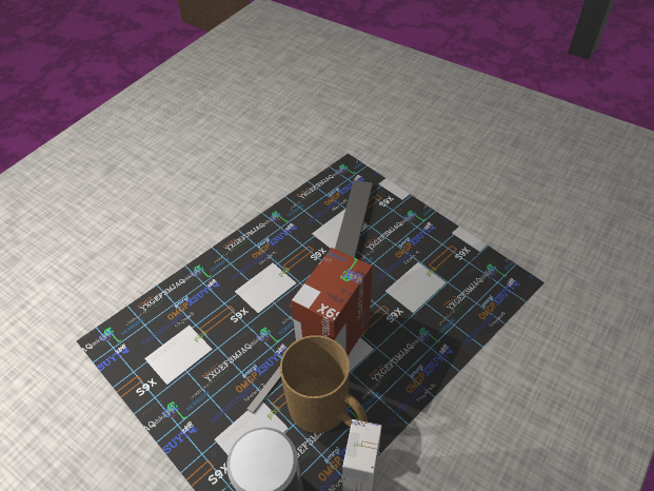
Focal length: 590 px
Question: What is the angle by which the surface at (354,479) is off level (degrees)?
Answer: 90 deg

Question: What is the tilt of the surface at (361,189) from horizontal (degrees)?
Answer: 0 deg

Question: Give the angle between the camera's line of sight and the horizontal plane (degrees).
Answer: 51 deg

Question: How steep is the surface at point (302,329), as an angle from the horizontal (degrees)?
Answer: 90 deg

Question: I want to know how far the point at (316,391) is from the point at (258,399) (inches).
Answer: 3 inches

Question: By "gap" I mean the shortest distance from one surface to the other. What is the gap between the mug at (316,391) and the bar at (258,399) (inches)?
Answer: 1 inch

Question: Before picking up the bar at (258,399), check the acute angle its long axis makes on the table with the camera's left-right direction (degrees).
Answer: 57 deg

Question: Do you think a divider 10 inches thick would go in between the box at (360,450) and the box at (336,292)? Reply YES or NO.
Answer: NO

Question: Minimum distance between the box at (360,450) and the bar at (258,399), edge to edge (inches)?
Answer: 5 inches

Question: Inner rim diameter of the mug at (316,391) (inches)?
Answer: 3 inches

